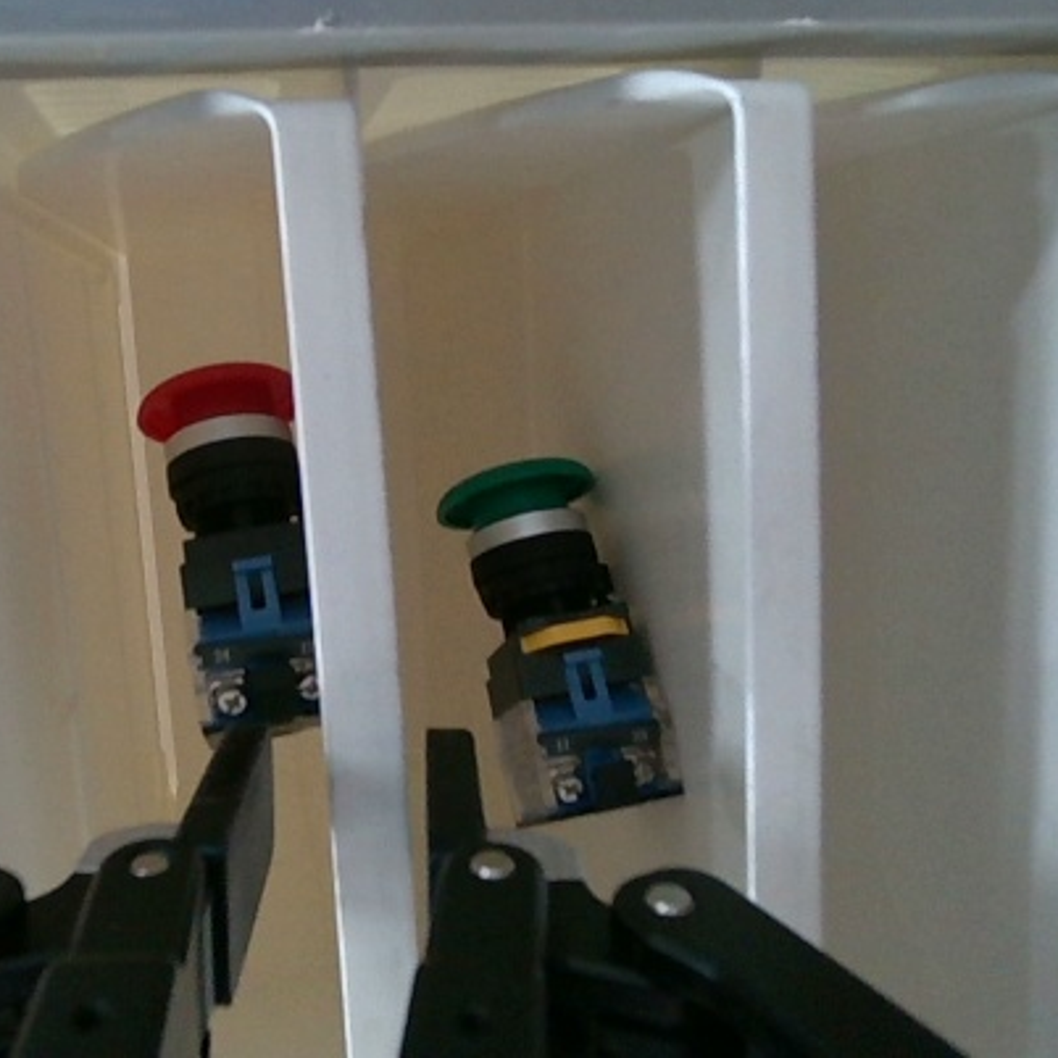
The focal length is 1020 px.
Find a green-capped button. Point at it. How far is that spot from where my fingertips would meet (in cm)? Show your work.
Where the fingertips would meet: pixel (341, 823), depth ~ 16.4 cm
Green-capped button: pixel (511, 490), depth ~ 23.4 cm
Forward = object depth - fingertip depth = 23.4 - 16.4 = 7.0 cm
Right of the fingertips ~ 3.5 cm
Down from the fingertips ~ -5.0 cm
Distance = sqrt(forward**2 + right**2 + down**2) = sqrt(7.0**2 + 3.5**2 + (-5.0)**2) = 9.3 cm
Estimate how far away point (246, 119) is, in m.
0.147
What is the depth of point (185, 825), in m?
0.130
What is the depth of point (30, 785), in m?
0.195
